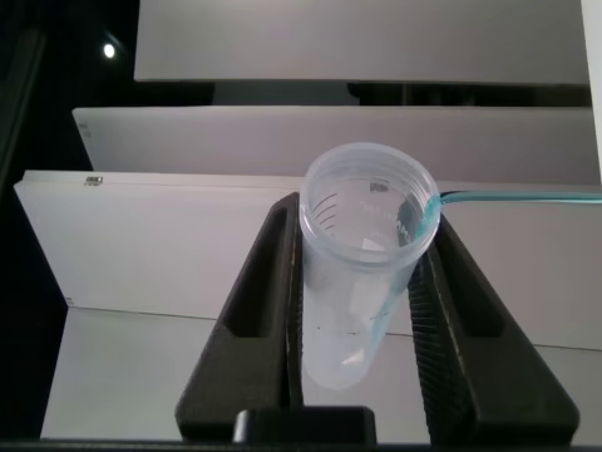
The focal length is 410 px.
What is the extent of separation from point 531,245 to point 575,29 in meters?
0.97

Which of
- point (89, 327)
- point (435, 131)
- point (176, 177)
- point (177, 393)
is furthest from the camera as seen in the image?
point (89, 327)

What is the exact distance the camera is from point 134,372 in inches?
45.82

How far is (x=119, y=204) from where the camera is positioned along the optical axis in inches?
39.49

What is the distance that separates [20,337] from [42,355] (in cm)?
17.0

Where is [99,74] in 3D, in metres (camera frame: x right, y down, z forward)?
(-1.322, -0.994, 2.684)

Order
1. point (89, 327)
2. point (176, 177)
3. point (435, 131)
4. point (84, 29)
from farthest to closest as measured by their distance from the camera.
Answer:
point (84, 29) > point (89, 327) > point (435, 131) > point (176, 177)

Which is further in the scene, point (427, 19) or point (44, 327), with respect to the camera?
point (44, 327)

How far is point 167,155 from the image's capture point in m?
1.20

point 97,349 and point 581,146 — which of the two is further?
point 97,349

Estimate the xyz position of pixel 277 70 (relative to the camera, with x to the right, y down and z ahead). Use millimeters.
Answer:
(-83, -565, 1479)

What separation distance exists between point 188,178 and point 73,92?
220.2cm

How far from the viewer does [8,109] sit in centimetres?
246.1

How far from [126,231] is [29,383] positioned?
2166 mm

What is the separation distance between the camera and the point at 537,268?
887 millimetres

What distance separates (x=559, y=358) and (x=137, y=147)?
127.6 centimetres

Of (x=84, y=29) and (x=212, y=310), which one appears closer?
(x=212, y=310)

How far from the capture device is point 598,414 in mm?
934

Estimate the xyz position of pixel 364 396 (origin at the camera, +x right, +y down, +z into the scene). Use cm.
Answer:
(16.3, 43.5, 103.2)

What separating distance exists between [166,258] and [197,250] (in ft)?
0.32

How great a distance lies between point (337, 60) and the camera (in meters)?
1.45

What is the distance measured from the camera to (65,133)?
2.63 m

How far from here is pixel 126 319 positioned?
120.8 centimetres
